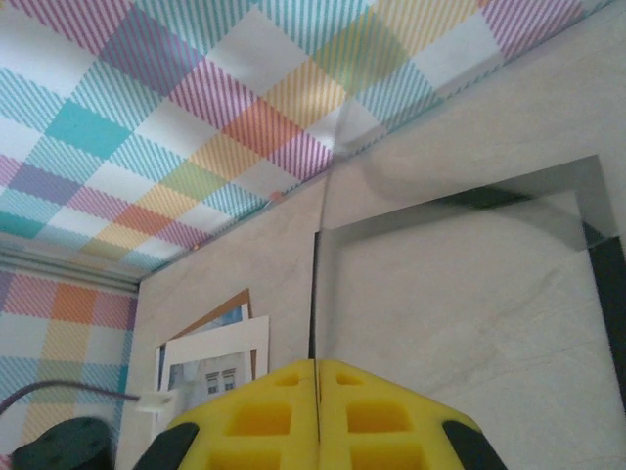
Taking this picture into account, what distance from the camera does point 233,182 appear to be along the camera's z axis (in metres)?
0.672

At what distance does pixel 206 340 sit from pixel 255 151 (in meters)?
0.355

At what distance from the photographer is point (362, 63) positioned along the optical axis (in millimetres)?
475

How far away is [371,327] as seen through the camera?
484mm

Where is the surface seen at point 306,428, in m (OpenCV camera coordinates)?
(0.000, 0.031, 0.062)

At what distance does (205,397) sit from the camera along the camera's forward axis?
656mm

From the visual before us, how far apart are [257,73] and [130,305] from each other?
0.769m

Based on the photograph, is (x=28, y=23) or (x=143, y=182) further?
(x=143, y=182)

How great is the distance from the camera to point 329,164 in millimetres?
638

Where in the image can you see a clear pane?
(459, 293)

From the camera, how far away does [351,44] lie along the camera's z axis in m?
0.451

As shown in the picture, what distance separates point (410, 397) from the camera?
0.234 feet

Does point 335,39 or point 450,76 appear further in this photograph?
point 450,76

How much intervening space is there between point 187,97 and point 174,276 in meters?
0.471

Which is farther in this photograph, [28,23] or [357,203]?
[357,203]

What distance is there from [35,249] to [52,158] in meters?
0.352

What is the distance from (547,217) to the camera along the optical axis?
387mm

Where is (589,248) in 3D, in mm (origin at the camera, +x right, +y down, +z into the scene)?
(261, 11, 354)
